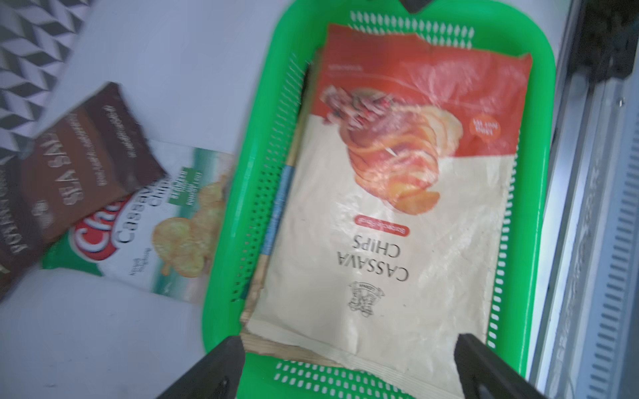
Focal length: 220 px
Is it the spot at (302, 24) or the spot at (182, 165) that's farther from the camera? The spot at (182, 165), by depth.
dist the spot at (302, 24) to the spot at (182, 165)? I get 22.9 centimetres.
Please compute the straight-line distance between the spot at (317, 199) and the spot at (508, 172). 17.2 centimetres
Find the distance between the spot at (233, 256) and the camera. Close to 21.0 centimetres.
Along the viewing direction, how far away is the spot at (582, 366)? Approximately 25.4 centimetres.
